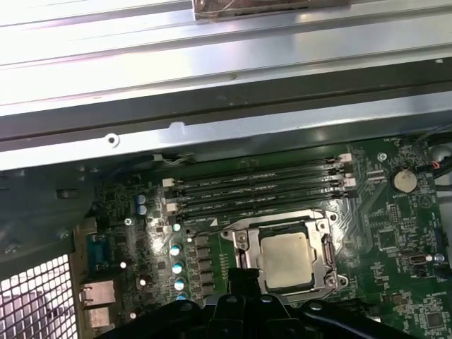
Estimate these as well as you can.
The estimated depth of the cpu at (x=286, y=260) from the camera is 23.3 centimetres.
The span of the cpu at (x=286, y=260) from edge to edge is 4.3 centimetres.
